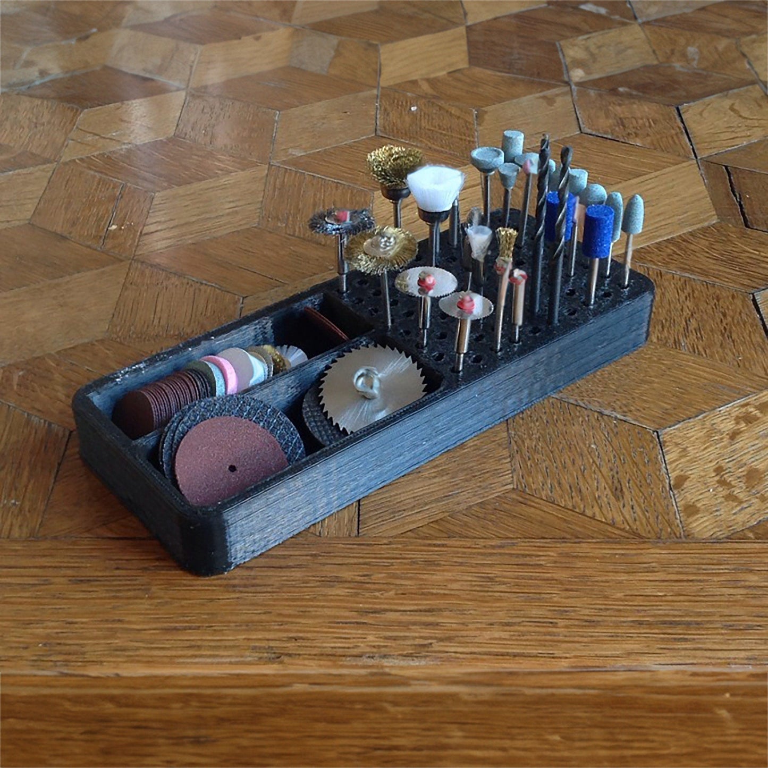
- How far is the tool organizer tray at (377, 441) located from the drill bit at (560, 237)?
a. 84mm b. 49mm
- a
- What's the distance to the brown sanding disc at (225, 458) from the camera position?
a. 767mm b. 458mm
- b
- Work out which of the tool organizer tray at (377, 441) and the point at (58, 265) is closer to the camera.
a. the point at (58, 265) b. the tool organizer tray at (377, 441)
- b
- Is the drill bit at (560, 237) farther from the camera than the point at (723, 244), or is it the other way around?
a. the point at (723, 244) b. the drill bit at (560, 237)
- a
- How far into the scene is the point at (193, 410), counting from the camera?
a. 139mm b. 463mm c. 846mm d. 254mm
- b
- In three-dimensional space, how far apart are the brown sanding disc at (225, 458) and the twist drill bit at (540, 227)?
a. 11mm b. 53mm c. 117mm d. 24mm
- c
